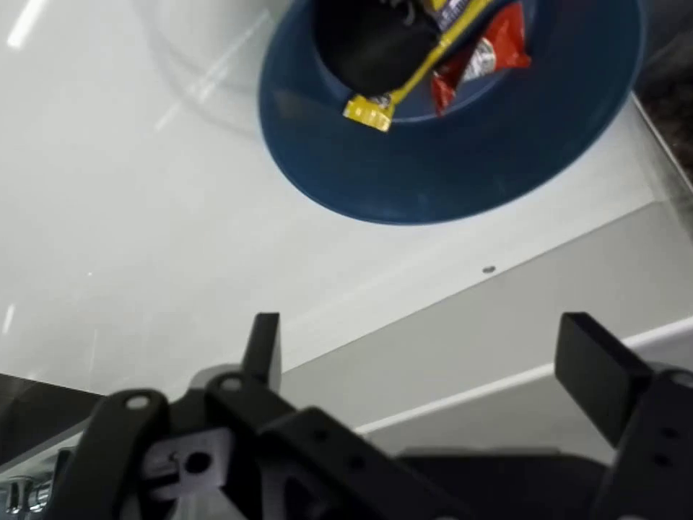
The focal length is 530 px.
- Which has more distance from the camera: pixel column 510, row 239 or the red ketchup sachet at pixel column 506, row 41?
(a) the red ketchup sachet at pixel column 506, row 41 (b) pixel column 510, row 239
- (b) pixel column 510, row 239
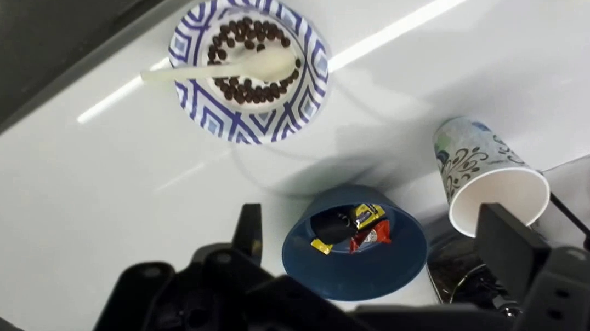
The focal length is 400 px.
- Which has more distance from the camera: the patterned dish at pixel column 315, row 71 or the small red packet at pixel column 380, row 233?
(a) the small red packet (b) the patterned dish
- (a) the small red packet
